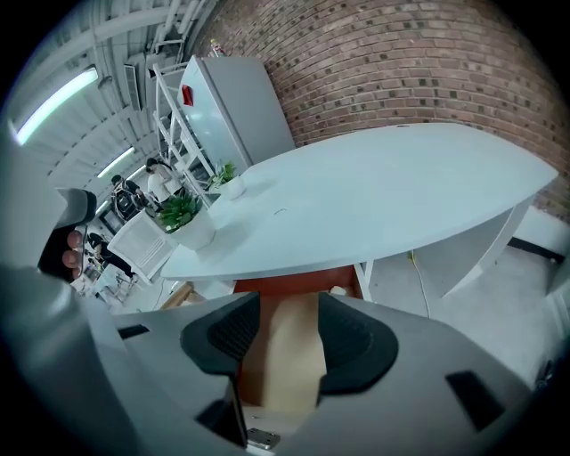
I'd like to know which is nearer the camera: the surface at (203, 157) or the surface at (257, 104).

the surface at (257, 104)

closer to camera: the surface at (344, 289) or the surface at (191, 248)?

the surface at (191, 248)

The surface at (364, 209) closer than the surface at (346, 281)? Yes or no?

yes

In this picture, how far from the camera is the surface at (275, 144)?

about 920 mm

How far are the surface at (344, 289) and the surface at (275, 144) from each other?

about 1019 mm

